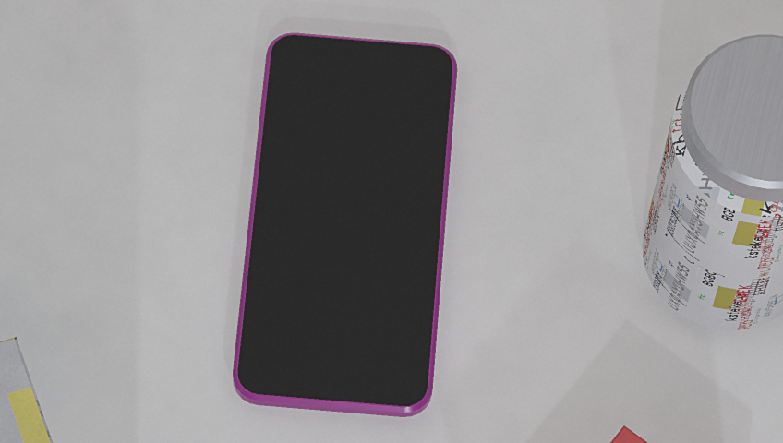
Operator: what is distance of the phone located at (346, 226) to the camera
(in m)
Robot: Approximately 1.24 m.
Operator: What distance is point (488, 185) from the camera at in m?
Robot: 1.26 m from the camera.
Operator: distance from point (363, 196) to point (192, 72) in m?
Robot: Around 0.09 m.
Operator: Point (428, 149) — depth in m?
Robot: Its depth is about 1.26 m.
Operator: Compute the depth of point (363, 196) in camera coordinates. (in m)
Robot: The depth is 1.25 m.
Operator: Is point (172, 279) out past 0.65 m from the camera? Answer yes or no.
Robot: Yes
